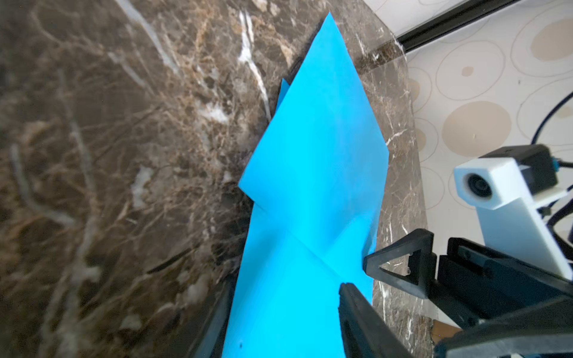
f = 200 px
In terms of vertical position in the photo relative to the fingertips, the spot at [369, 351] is further down.
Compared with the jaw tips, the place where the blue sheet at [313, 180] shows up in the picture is higher.
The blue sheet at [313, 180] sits 0.081 m from the gripper's fingertips.
